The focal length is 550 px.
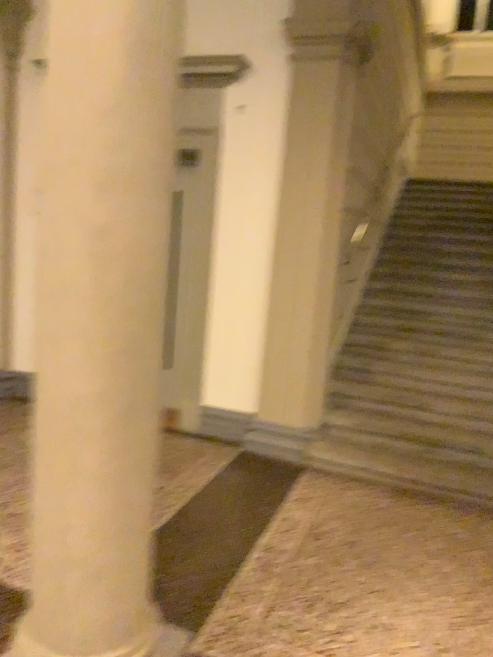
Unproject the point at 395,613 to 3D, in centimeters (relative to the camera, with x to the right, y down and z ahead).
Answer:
(65, 127, 237)

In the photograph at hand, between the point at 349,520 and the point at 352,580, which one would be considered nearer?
the point at 352,580

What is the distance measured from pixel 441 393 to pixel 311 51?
8.84ft

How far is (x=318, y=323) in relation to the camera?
3893 millimetres

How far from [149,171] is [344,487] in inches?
107

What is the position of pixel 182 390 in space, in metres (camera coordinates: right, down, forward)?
(-0.49, 0.54, 4.26)

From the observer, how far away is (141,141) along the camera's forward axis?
4.91 ft

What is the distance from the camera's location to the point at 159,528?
287 cm

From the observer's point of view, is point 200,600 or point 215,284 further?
point 215,284

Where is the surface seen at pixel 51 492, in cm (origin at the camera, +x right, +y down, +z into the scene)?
(-55, 49, 156)

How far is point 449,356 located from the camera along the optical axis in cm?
473

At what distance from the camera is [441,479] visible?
359cm

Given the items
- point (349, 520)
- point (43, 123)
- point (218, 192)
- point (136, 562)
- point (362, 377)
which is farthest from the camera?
point (362, 377)

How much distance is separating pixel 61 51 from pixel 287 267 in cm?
254

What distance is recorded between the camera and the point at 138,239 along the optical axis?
1.56 m

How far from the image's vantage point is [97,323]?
1.51 m

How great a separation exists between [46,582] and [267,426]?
2498 millimetres

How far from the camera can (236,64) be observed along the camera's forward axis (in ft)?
12.6

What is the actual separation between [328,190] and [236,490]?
2096mm

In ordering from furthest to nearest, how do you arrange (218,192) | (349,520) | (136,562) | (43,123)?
(218,192), (349,520), (136,562), (43,123)

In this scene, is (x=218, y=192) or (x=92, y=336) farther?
(x=218, y=192)

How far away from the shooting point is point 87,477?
5.14 ft

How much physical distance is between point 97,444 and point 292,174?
2689mm
